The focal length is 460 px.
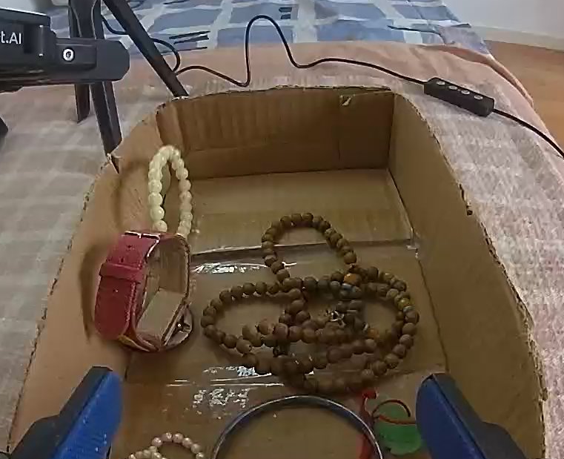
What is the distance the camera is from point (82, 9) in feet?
1.023

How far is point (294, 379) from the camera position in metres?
0.196

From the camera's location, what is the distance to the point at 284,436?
177mm

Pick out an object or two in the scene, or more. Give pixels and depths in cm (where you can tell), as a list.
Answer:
- red-strap watch (142, 291): 18.8 cm
- shallow cardboard box (449, 235): 21.1 cm
- cream bead bracelet (171, 187)

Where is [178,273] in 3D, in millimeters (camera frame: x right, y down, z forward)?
(-52, 22, 224)

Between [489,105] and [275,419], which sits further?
[489,105]

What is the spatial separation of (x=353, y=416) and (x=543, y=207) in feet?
0.671

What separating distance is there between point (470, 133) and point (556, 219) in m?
0.118

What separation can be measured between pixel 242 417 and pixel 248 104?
0.194 metres

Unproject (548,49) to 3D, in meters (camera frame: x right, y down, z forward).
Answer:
(1.033, -0.706, 1.455)

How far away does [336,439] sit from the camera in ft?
0.570

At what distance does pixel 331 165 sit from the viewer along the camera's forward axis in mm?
314

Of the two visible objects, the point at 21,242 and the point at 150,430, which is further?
the point at 21,242

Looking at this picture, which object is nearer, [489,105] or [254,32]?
[489,105]

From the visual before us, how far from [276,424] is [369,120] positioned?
0.199 m

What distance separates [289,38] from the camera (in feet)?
1.964

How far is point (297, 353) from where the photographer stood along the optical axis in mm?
206

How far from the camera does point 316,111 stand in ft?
0.962
